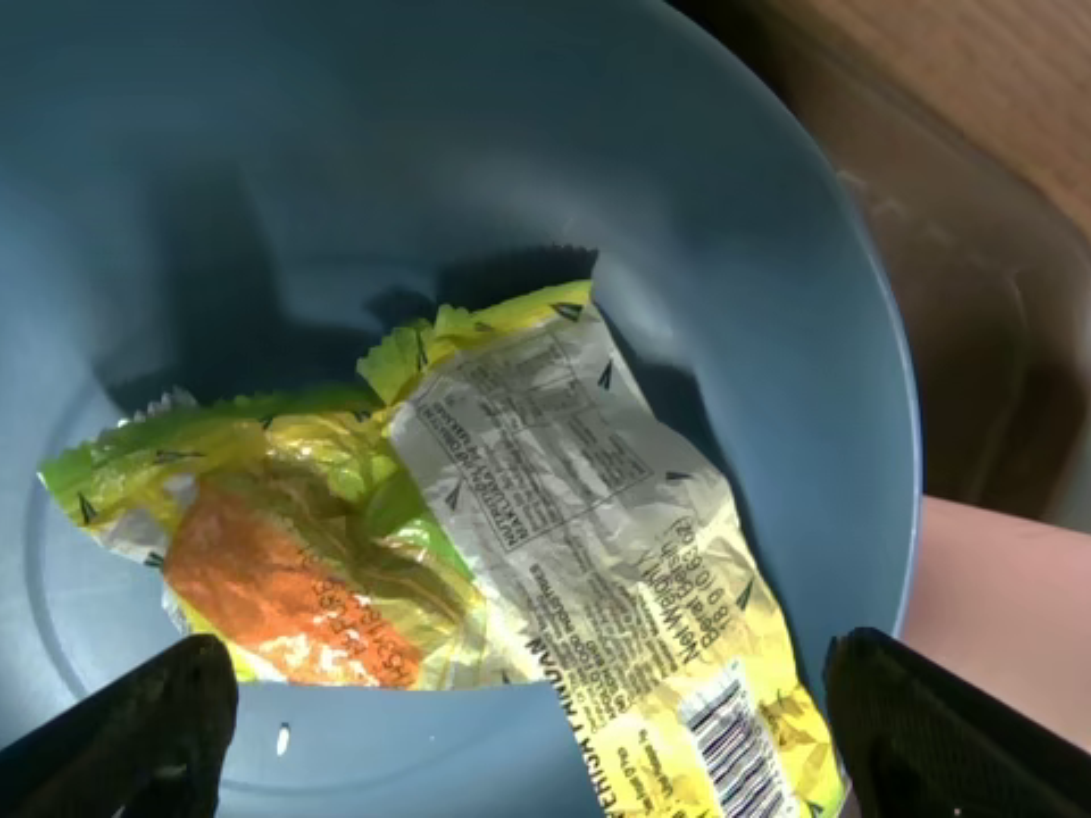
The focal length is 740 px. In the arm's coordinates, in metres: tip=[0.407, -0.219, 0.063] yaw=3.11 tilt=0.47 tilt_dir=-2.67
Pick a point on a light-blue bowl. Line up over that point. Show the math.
Light-blue bowl: pixel (146, 194)
Going straight down, the gripper lands at: (462, 587)
Gap right in the image ≈ -0.041 m
Gap up in the image ≈ 0.060 m
Image right, in the arm's axes = (cos(yaw), sin(yaw)) = (cos(3.11), sin(3.11)) = (-1.000, 0.032)
Image up, in the arm's axes = (-sin(yaw), cos(yaw)) = (-0.032, -1.000)
Move = gap right × image right + gap up × image up = -0.041 × (-1.000, 0.032) + 0.060 × (-0.032, -1.000) = (0.039, -0.061) m
Target = tip + move = (0.407, -0.219) + (0.039, -0.061) = (0.446, -0.280) m
Length of the move = √(0.039² + (-0.061)²) = 0.072 m
Already lined up (within 0.02 m)? 0.072 ≥ 0.02, so no
